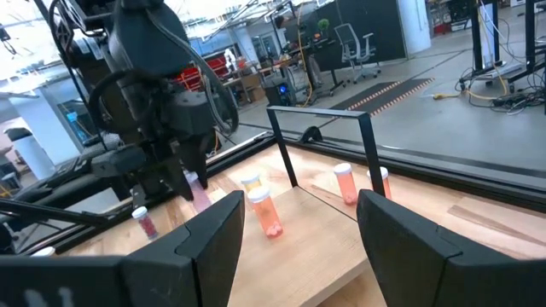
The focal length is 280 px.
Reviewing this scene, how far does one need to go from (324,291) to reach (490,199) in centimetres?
26.6

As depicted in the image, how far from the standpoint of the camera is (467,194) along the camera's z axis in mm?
387

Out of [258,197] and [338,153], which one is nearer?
[258,197]

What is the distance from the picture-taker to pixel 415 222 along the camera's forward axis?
0.248 feet

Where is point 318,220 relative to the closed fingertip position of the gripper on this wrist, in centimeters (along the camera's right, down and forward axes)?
(4.7, 6.9, 25.8)

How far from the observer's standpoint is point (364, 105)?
331.8 cm

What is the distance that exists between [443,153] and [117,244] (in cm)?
204.5

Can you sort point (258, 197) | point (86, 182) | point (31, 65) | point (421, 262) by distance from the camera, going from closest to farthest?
point (421, 262) < point (258, 197) < point (86, 182) < point (31, 65)

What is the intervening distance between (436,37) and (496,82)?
264.3 cm

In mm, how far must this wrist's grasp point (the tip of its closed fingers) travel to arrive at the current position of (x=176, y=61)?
218

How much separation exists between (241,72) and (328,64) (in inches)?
60.80

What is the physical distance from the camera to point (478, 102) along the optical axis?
7.988ft

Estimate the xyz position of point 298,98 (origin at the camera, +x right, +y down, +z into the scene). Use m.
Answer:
(0.373, -0.936, 4.574)

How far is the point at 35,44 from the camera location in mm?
3884

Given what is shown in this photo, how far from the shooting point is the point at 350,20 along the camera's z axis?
14.434 ft

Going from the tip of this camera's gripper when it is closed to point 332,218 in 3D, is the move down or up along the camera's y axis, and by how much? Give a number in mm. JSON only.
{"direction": "down", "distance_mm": 65}

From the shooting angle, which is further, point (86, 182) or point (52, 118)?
point (52, 118)

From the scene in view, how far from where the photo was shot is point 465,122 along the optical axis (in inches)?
86.79

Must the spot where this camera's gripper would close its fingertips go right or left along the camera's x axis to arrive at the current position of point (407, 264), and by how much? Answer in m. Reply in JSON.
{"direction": "right", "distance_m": 0.024}

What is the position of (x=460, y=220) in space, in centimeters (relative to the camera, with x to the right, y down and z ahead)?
(23.7, 8.4, 35.0)

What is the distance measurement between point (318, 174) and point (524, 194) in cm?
33.2

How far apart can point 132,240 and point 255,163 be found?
1.155 feet

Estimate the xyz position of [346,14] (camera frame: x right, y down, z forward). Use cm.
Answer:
(114.0, -224.6, 439.0)

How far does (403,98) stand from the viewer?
3137 mm

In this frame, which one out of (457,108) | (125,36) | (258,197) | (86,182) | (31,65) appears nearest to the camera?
(125,36)

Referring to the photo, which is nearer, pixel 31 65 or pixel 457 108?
pixel 457 108

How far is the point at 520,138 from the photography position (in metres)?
1.750
